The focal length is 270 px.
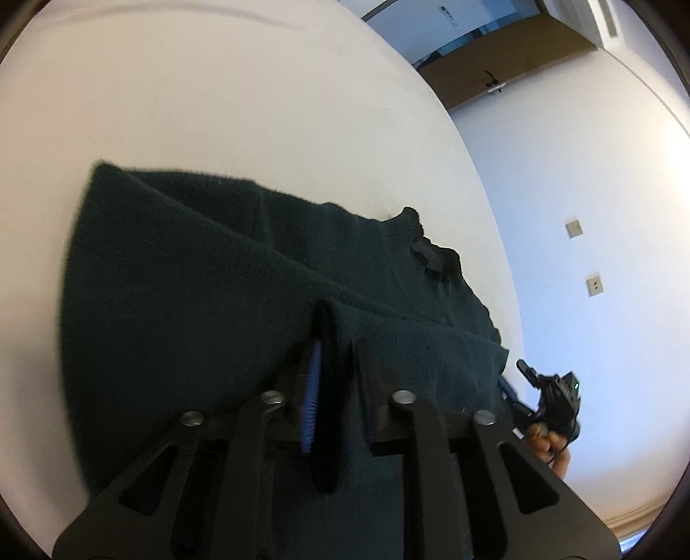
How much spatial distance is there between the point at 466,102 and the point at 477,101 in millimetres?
121

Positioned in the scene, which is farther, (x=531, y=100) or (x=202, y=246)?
(x=531, y=100)

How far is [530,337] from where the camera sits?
109.9cm

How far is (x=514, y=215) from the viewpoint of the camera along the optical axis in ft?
4.304

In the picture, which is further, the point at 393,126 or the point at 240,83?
the point at 393,126

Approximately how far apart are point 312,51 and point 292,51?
0.058 m

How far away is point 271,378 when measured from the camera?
9.9 centimetres

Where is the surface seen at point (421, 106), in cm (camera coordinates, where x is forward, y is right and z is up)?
(56.6, 21.9, 45.1)

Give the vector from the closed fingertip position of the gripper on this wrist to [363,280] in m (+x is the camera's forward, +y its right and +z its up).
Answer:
(0.030, 0.016, 0.034)

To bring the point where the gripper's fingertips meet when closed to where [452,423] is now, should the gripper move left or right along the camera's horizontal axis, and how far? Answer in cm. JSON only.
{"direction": "right", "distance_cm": 3.4}

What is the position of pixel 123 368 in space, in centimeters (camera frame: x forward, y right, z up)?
(6.1, -6.8, -2.8)

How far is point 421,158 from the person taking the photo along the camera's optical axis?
360 mm

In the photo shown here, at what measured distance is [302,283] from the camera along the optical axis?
11.9cm

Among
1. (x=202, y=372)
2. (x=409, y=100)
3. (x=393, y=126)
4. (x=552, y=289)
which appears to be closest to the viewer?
(x=202, y=372)

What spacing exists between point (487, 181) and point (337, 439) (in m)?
1.859

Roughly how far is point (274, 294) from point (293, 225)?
0.040m

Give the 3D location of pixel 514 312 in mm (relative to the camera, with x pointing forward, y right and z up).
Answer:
(534, 420, -79)

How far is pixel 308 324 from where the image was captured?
0.391 ft

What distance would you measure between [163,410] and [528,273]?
157.0 cm

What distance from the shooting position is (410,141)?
35.6 cm

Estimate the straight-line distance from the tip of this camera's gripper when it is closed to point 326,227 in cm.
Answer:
6.6

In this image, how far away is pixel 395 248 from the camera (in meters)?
0.199

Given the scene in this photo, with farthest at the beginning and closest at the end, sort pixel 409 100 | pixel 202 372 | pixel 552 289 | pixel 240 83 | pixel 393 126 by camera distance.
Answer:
pixel 552 289, pixel 409 100, pixel 393 126, pixel 240 83, pixel 202 372

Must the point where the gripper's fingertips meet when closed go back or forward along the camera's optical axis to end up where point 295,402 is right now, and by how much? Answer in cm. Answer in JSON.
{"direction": "back", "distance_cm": 5.8}

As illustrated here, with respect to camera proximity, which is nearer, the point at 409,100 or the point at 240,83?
the point at 240,83

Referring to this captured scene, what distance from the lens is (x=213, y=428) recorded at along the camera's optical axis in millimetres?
62

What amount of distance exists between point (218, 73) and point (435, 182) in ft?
1.078
